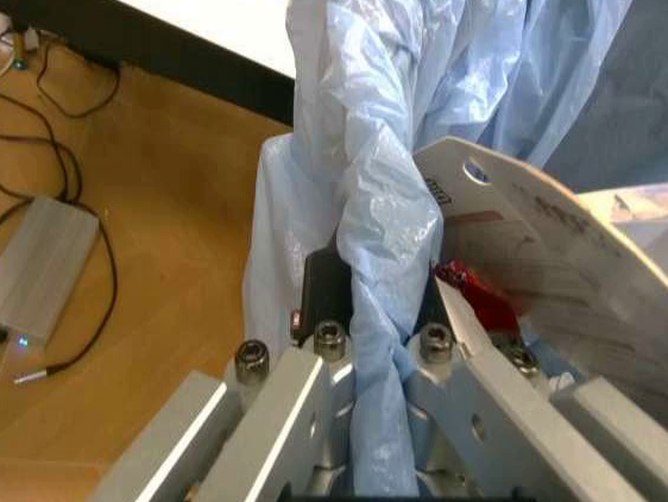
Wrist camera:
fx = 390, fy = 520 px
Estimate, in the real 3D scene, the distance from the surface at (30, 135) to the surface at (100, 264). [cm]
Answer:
33.3 cm.
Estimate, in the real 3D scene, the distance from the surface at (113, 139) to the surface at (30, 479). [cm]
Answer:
66.7 cm.
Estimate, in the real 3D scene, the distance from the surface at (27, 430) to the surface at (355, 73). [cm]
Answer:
88.9 cm.
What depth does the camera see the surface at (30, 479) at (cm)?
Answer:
68.9 cm.
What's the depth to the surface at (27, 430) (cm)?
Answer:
71.7 cm.
